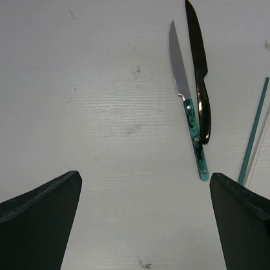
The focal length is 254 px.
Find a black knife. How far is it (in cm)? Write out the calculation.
Pixel: (204, 108)
Edges: (193, 8), (207, 142)
Size in the image = √((207 − 193)² + (142 − 8)²) = 135 px
Actual size ≈ 19.8 cm
Distance = focal length × actual size ÷ size in the image = 254 × 19.8 ÷ 135 = 37.3 cm
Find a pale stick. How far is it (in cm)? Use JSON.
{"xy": [263, 132], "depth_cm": 35.2}
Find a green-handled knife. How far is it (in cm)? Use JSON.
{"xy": [190, 115], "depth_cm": 35.0}
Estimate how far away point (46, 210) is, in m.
0.105
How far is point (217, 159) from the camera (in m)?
0.350
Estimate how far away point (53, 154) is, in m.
0.357
